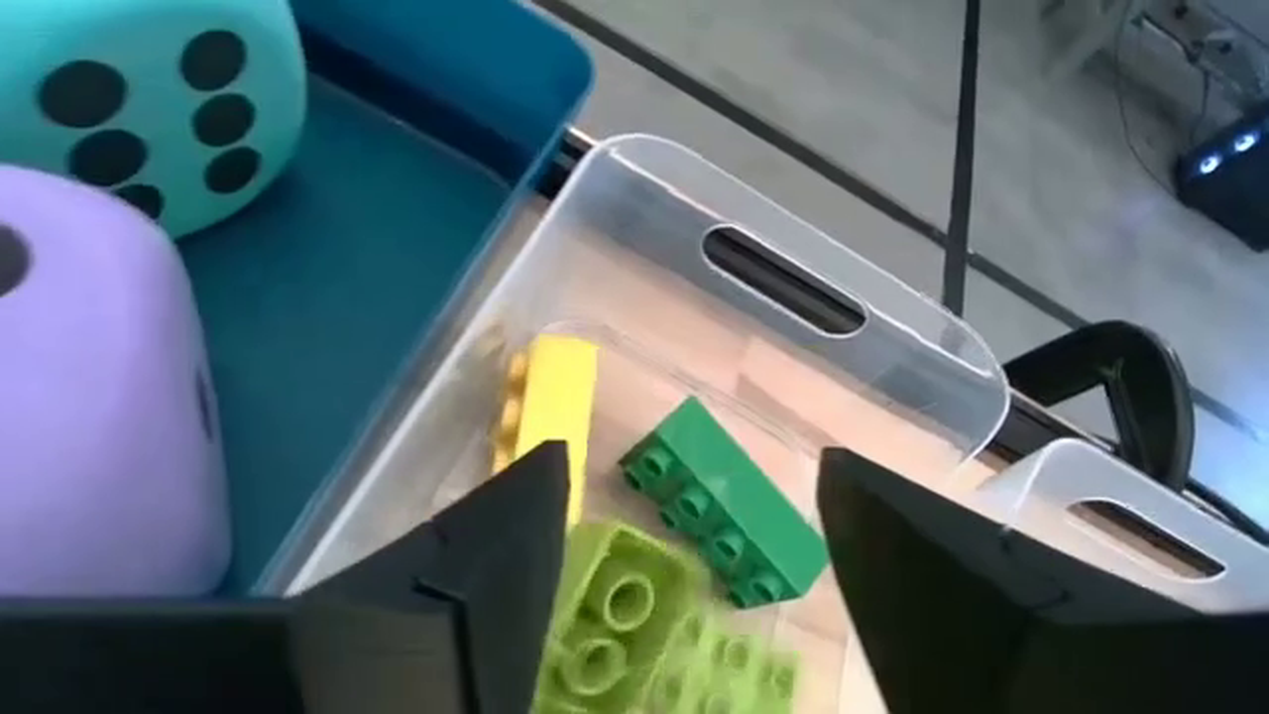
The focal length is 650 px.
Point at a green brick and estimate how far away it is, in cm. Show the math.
Position in the image: (724, 494)
Edges: (654, 428), (799, 597)
Apparent span = √((799 − 654)² + (597 − 428)²) = 223 px
Actual span ≈ 6.4 cm
Distance from the camera = focal length × actual span ÷ apparent span = 650 × 6.4 ÷ 223 = 18.7 cm
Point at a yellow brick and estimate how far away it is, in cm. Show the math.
Position in the image: (540, 387)
Edges: (496, 424), (587, 434)
Apparent span = √((587 − 496)² + (434 − 424)²) = 92 px
Actual span ≈ 2.6 cm
Distance from the camera = focal length × actual span ÷ apparent span = 650 × 2.6 ÷ 92 = 18.4 cm
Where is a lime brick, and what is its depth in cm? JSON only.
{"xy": [635, 607], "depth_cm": 16.1}
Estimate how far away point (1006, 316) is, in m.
1.820
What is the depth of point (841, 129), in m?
1.946
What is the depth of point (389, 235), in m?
0.227
